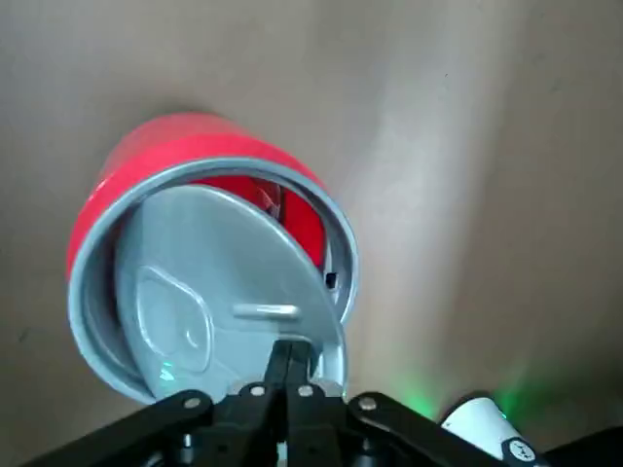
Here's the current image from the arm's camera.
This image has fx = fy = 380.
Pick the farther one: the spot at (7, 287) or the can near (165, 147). spot at (7, 287)
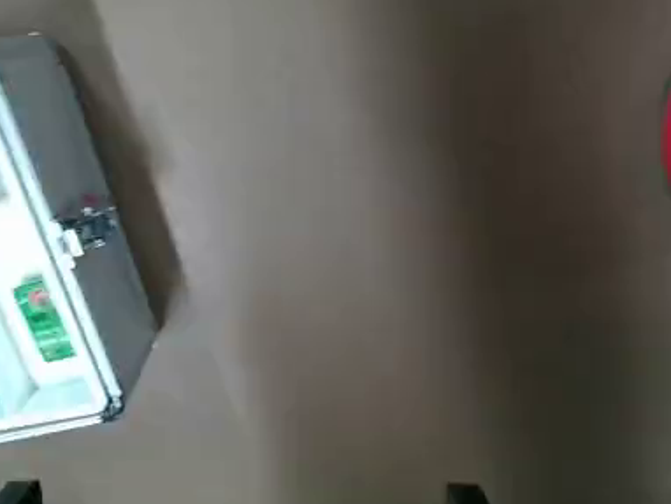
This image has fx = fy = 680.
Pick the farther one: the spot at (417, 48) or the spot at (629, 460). spot at (629, 460)
